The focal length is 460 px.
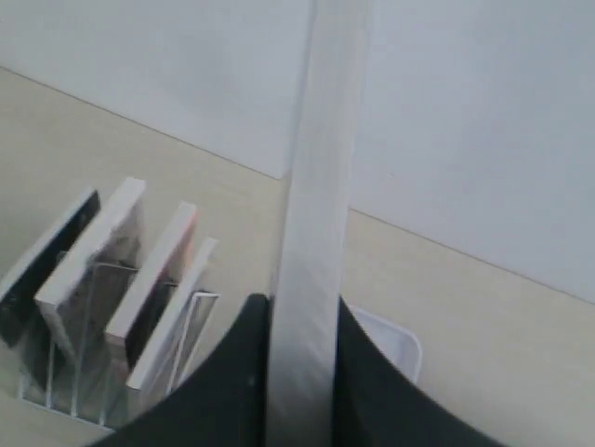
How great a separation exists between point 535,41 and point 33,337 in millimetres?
583

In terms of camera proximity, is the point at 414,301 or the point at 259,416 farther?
the point at 414,301

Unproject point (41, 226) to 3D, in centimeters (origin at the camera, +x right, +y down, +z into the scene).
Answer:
(-36.8, 3.3, 66.8)

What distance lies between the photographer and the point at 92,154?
77.2 centimetres

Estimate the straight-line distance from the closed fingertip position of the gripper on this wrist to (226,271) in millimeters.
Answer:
562

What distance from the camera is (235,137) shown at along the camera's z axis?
75.0 cm

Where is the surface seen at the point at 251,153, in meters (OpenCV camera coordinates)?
(-0.074, -0.084, 0.764)

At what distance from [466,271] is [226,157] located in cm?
43.9

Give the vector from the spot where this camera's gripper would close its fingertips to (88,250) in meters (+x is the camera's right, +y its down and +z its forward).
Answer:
(-0.188, 0.011, 0.301)

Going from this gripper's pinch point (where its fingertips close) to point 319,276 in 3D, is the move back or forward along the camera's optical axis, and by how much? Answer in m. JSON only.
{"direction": "back", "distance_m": 0.038}

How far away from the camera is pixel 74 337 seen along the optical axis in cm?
44.7

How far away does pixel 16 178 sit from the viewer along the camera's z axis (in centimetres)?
71.6

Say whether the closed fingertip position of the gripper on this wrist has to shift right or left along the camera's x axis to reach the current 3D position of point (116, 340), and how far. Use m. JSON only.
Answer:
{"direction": "left", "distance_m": 0.148}

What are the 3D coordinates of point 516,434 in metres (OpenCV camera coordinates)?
(0.277, 0.290, 0.582)

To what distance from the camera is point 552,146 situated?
552 mm

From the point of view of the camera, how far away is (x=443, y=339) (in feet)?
2.132

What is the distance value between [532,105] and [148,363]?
0.480 m

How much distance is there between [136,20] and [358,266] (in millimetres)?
482

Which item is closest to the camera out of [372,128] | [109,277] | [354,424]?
[354,424]

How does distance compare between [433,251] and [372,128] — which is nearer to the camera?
[372,128]

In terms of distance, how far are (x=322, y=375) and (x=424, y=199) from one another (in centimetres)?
64.4

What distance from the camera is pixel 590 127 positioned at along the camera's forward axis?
51.8 centimetres

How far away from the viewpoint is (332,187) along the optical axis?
0.273 feet

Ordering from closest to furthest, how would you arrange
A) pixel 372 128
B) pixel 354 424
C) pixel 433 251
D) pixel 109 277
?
pixel 354 424, pixel 109 277, pixel 372 128, pixel 433 251

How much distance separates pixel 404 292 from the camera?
2.258ft

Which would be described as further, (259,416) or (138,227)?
(138,227)

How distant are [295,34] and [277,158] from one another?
225 mm
